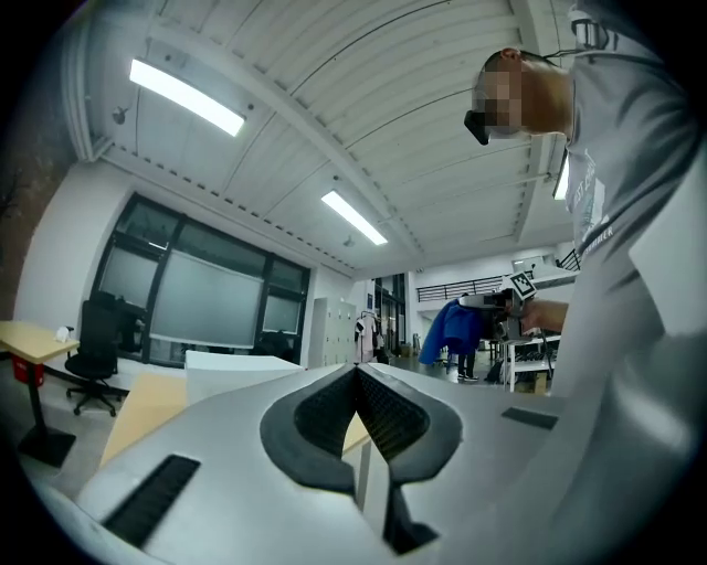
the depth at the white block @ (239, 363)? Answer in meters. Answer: 0.564 m.
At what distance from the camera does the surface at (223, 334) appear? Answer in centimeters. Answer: 225.9 cm.
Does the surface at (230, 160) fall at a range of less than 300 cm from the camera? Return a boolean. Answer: True
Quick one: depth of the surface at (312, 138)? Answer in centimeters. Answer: 117.1 cm.
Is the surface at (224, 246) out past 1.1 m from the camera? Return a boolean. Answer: True
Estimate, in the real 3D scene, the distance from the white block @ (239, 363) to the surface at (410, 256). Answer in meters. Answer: 3.713 m.
